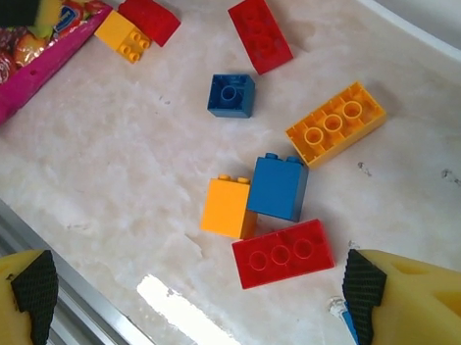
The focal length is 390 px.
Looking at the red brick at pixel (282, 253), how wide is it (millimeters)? About 31 mm.
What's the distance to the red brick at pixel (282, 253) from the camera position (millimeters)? About 260 mm.
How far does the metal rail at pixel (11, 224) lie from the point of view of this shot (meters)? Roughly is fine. About 0.41 m.
